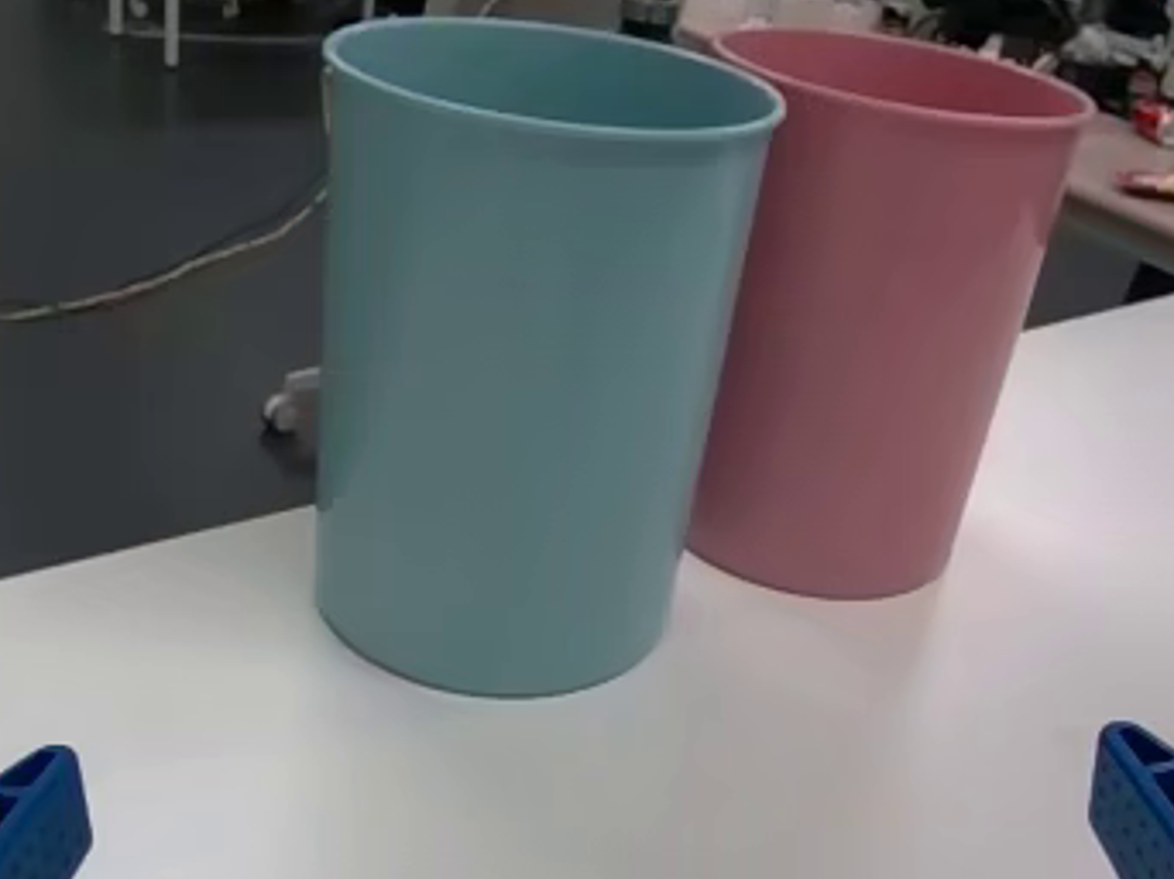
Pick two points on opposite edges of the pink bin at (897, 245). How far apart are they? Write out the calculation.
Actual size ≈ 26.2 cm
Opposite edges: (875, 595), (906, 43)
Size in the image = √((906 − 875)² + (595 − 43)²) = 553 px
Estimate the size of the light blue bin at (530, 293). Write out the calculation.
Actual size ≈ 26.6 cm
Opposite edges: (541, 692), (555, 30)
Size in the image = √((555 − 541)² + (692 − 30)²) = 662 px
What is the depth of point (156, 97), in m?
4.42
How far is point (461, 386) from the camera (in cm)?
45.4
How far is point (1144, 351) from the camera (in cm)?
94.7
